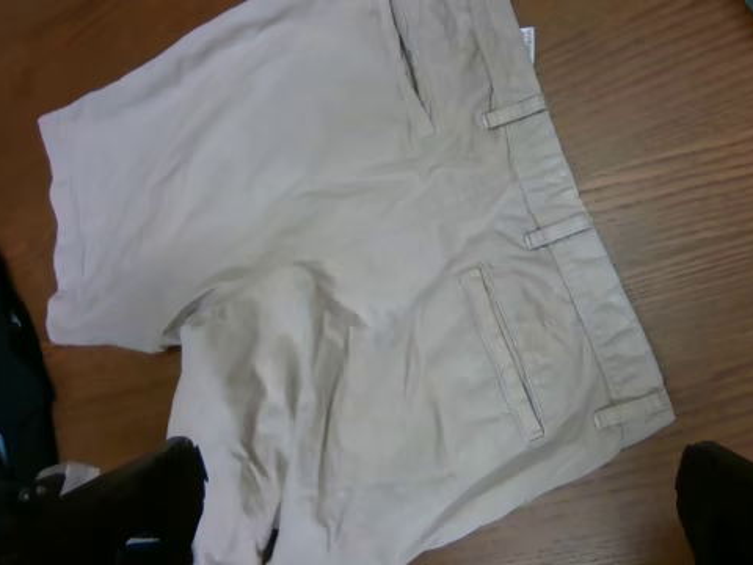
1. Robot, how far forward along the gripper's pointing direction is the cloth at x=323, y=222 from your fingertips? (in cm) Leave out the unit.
37.4
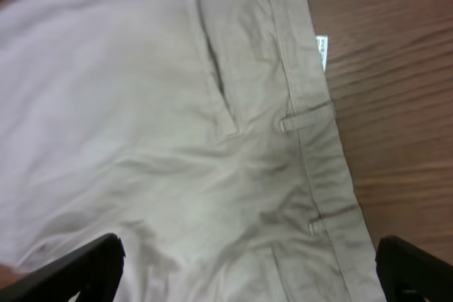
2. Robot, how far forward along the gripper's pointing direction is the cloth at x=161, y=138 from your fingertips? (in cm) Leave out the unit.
20.5
